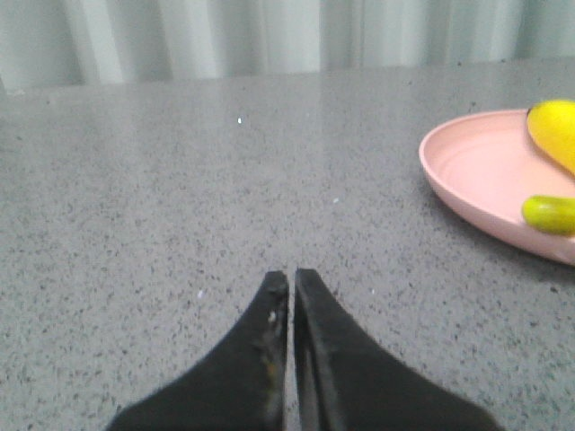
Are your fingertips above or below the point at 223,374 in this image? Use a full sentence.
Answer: The fingertips appear above the point at 223,374 in the image.
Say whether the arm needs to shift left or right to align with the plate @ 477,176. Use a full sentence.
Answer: To line up with the plate @ 477,176, the gripper must shift right.
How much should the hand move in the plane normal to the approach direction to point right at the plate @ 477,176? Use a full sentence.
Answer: In the gripper's own frame, pointing the fingers straight at the plate @ 477,176 calls for a shift of 14.0 centimetres to the right and 2.7 centimetres down.
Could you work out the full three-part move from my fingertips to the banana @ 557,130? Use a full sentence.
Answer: The gripper-frame move from the fingertips to the banana @ 557,130 is 19.6 centimetres to the right, 0.5 centimetres up and 21.6 centimetres forward.
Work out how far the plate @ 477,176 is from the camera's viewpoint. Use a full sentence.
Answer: Looking through the camera, the plate @ 477,176 is about 32.2 centimetres away.
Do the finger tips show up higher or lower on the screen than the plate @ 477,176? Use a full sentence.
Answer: The finger tips are lower in the image.
